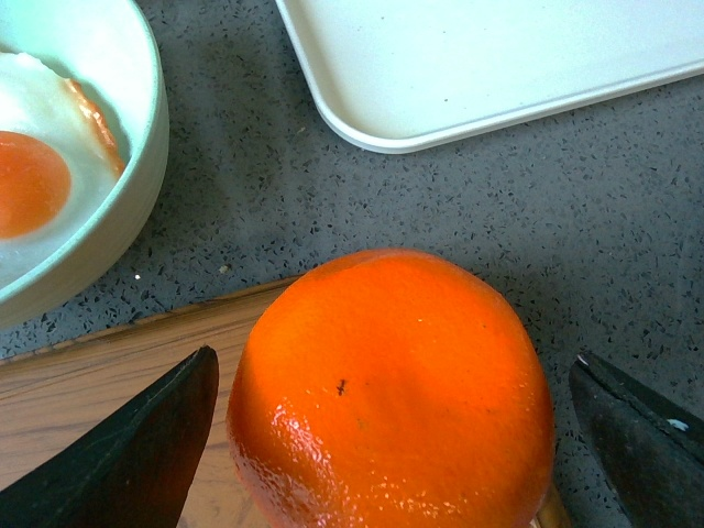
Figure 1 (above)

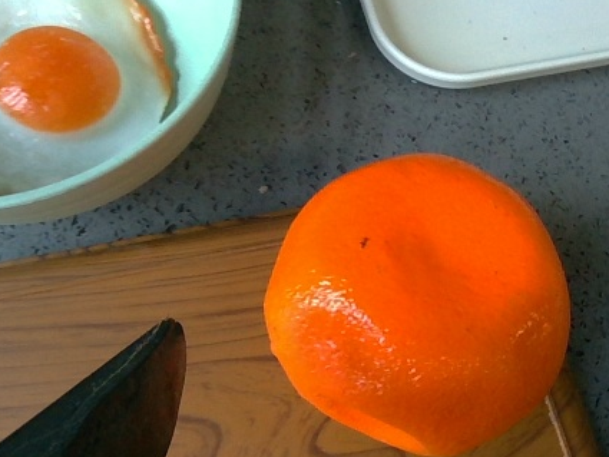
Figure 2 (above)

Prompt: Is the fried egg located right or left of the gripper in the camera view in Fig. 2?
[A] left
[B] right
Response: A

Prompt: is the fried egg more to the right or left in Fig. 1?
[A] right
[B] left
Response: B

